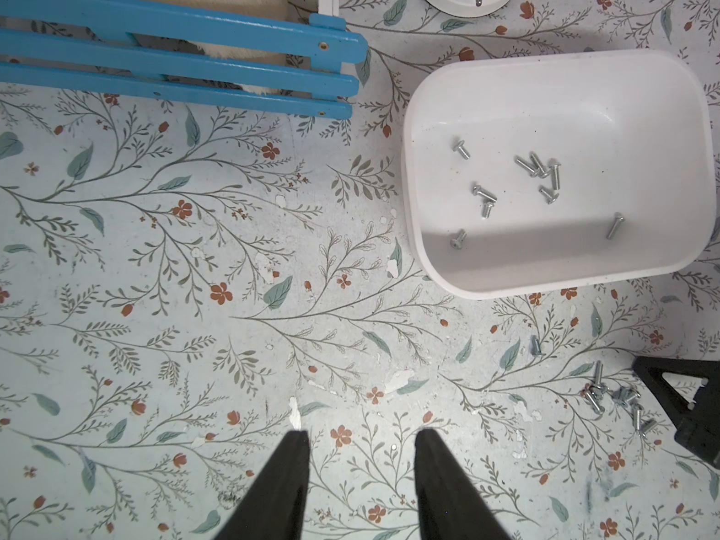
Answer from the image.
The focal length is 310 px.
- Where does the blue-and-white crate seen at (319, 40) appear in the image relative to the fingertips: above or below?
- above
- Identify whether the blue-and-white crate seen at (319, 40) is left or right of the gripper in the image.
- left
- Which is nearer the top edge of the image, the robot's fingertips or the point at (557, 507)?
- the robot's fingertips
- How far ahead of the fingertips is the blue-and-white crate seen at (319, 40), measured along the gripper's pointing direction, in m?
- approx. 0.163 m
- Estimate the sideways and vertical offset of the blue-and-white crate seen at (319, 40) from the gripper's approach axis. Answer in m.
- left: 0.030 m, then up: 0.121 m
